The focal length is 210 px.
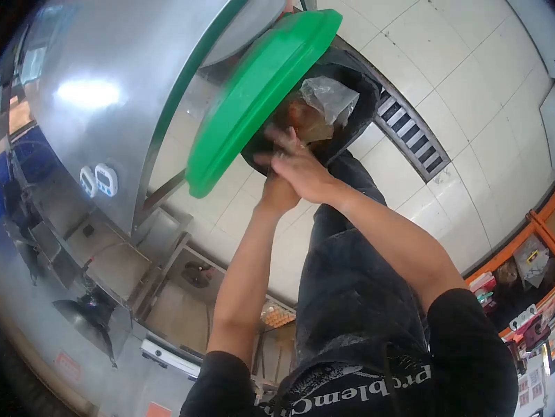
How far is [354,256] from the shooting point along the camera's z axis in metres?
0.53

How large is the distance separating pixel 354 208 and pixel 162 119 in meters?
0.36

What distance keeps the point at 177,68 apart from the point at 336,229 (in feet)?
2.15

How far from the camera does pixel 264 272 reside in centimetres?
41.3

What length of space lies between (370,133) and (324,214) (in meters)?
0.49

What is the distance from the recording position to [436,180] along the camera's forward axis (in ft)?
3.33

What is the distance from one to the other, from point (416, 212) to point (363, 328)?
1046 mm

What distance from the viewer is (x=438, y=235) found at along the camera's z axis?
3.725 ft

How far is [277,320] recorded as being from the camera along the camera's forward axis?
67.55 inches

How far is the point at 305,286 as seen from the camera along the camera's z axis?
58.8 cm

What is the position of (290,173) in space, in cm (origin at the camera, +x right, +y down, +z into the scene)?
(2.3, -6.2, 37.5)

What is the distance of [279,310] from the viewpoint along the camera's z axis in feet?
5.58

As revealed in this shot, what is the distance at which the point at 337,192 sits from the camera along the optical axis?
37.6 centimetres

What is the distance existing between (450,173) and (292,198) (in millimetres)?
1135

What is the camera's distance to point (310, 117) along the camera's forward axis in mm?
625

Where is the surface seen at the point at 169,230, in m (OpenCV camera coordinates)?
(-0.818, 0.157, 1.465)

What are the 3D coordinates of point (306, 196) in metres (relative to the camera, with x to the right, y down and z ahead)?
(0.053, -0.021, 0.385)

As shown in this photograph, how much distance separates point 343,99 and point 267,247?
452mm
